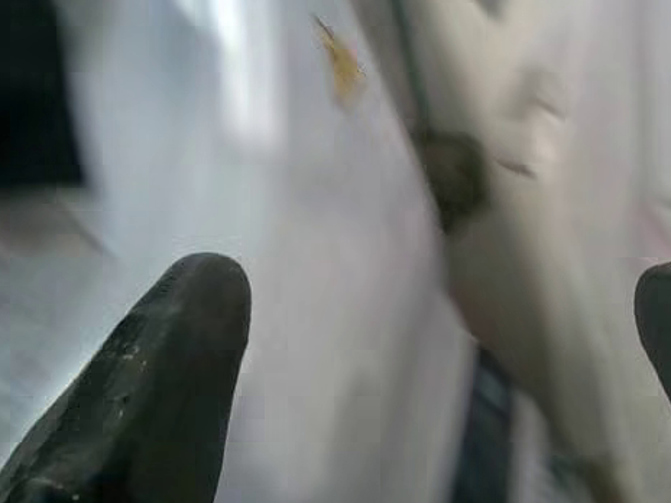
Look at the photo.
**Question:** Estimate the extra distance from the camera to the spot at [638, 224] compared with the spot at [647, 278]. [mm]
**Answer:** 293

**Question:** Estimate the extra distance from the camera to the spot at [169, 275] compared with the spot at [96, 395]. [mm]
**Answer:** 23

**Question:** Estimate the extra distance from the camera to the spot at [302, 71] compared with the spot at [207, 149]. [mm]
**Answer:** 38

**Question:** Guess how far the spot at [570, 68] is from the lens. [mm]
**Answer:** 366

